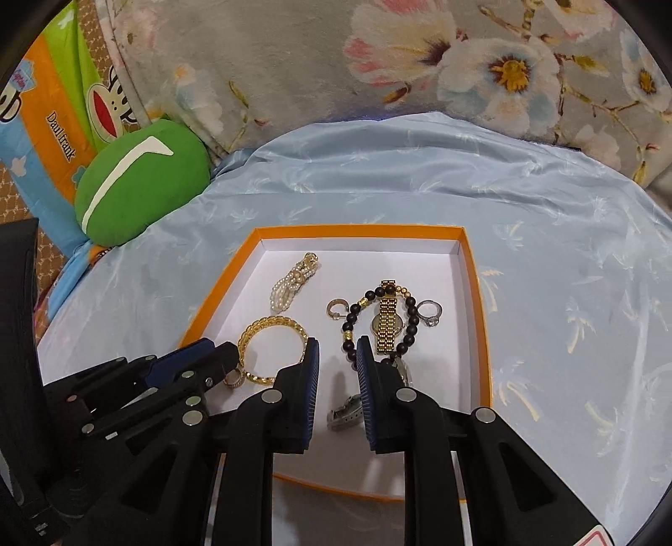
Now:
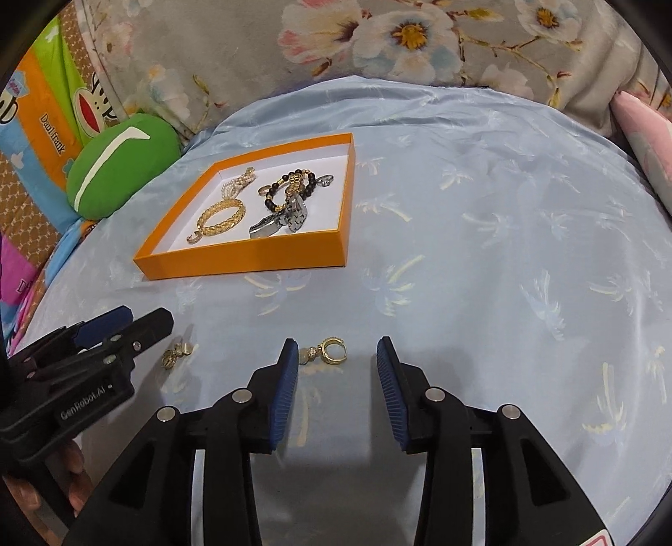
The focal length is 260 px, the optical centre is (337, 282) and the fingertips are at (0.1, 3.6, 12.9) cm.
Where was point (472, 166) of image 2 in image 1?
[593, 302]
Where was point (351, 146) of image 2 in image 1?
[464, 251]
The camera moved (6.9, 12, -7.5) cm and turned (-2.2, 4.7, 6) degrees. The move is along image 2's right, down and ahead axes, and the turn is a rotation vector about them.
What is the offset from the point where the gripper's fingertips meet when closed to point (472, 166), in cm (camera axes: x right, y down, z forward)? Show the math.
Same point in image 1: (593, 302)
Lens distortion: too large to triangulate
Depth by eye ≈ 24.2 cm
Right of the camera ≈ 15.1 cm
Down from the camera ≈ -13.0 cm
From the fingertips = (right, down, depth) − fingertips = (15.1, -13.0, 24.2) − (0.1, 3.6, 12.9) = (15.0, -16.6, 11.3) cm
Between the fingers? no
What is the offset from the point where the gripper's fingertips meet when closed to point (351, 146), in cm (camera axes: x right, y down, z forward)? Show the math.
Same point in image 1: (464, 251)
Lens distortion: too large to triangulate
Depth by eye ≈ 26.8 cm
Right of the camera ≈ 1.6 cm
Down from the camera ≈ -15.6 cm
From the fingertips = (right, down, depth) − fingertips = (1.6, -15.6, 26.8) − (0.1, 3.6, 12.9) = (1.5, -19.2, 13.9) cm
Between the fingers? no
